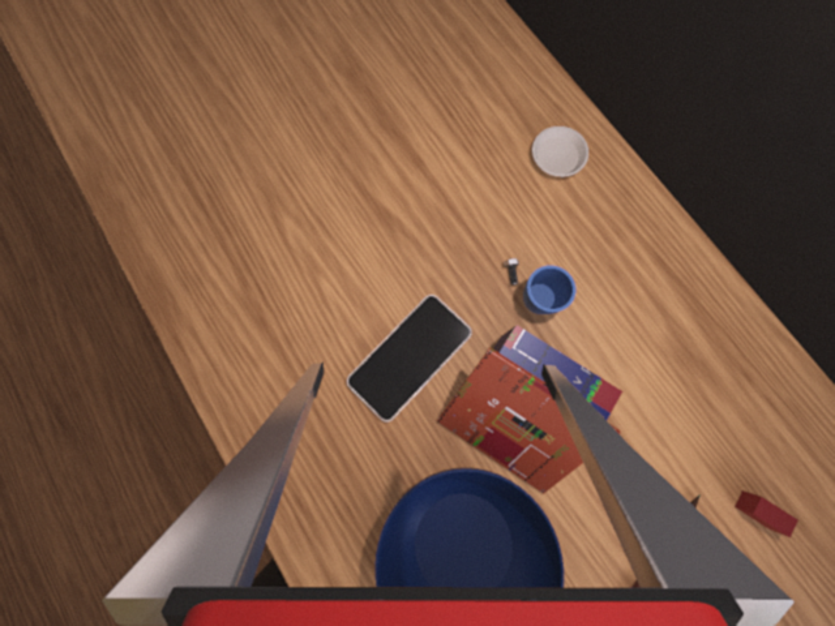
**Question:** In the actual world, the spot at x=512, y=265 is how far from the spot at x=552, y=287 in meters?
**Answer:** 0.05 metres

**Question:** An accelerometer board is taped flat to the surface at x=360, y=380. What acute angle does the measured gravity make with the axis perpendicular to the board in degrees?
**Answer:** 0°

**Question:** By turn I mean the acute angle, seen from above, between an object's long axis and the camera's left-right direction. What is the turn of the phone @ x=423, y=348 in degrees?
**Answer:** 46°

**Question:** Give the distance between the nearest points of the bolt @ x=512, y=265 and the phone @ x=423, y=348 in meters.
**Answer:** 0.07 metres

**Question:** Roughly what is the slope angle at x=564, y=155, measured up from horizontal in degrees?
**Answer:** 0°

